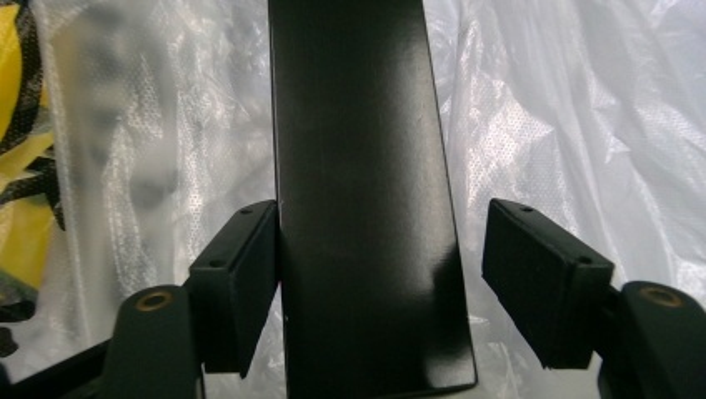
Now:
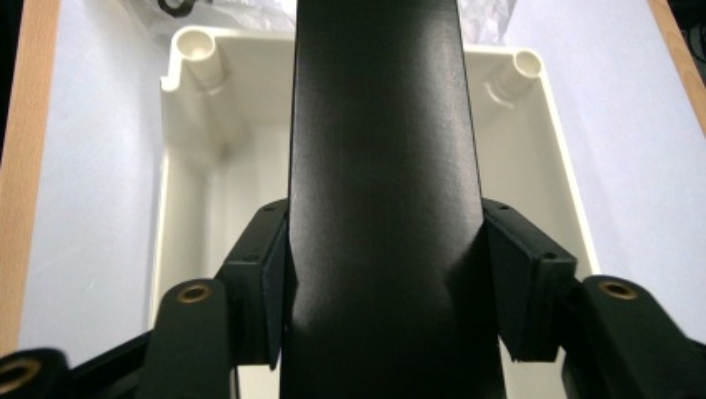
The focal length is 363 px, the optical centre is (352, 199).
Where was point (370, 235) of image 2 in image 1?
moved
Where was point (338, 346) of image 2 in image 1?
moved
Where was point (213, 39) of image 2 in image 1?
out of view
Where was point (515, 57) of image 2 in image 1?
out of view
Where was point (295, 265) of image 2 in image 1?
moved
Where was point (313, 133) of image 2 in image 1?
moved
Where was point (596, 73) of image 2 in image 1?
out of view
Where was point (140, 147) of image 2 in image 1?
out of view
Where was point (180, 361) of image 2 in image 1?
on the gripper
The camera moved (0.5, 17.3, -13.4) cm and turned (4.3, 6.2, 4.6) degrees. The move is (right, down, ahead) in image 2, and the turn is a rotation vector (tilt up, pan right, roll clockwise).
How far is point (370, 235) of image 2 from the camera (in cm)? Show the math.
Same point in image 1: it moved, so can't triangulate
Depth by eye ~ 8.5 cm
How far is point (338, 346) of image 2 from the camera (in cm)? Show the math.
Same point in image 1: it moved, so can't triangulate
Depth by eye ~ 7.8 cm
